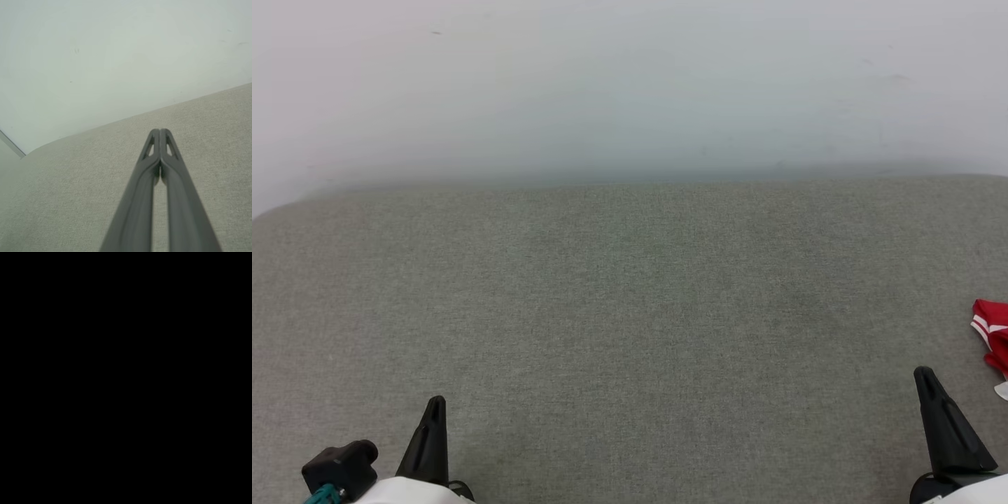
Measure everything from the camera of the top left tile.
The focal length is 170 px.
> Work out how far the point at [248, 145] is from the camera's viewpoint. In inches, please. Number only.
9.4
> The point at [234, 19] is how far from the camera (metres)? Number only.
0.455
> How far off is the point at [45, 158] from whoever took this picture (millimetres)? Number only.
597
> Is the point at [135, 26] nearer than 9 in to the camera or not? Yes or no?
no
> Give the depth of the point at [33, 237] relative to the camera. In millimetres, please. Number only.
327
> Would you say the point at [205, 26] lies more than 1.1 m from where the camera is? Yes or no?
no
